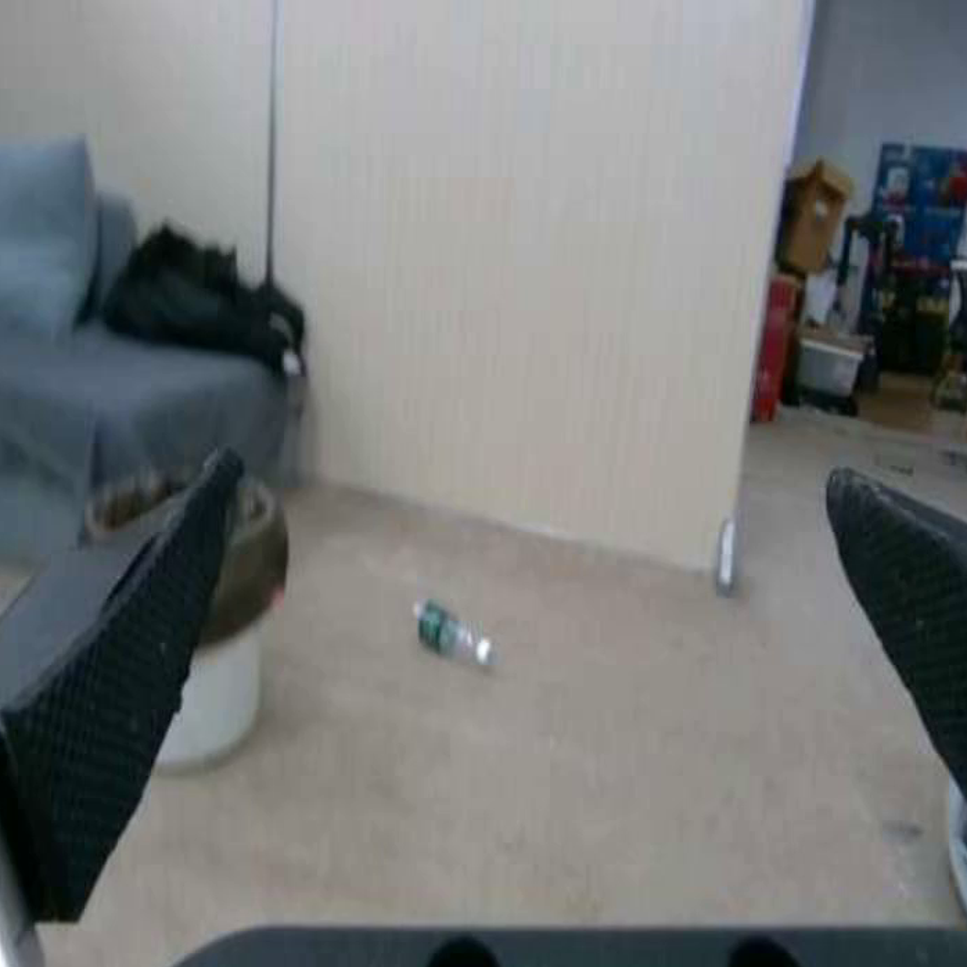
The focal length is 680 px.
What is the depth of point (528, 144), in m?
1.700
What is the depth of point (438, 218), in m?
1.782
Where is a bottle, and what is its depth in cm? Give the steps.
Location: (444, 635)
Endpoints: (414, 612), (488, 666)
Span in pixels = sqrt((488 - 414)**2 + (666 - 612)**2) = 92 px
Actual span ~ 16.0 cm
Distance from the camera = focal length * actual span / span in pixels = 680 * 16.0 / 92 = 118.3 cm
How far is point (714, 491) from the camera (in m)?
1.750
